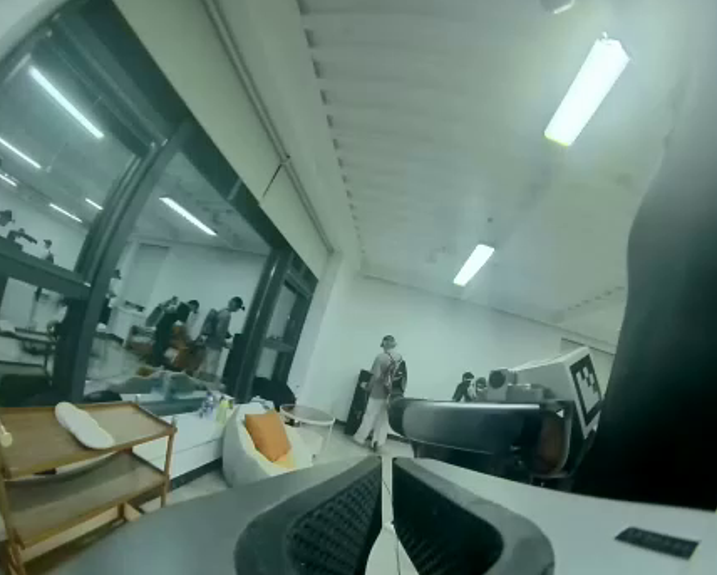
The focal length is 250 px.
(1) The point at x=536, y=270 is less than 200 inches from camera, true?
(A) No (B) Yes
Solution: (B)
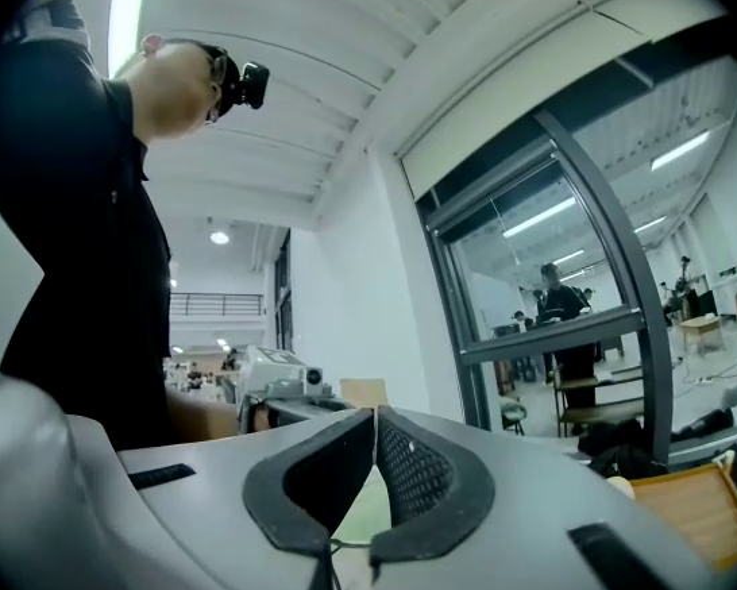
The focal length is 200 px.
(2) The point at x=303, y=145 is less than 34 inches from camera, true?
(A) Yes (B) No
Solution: (B)
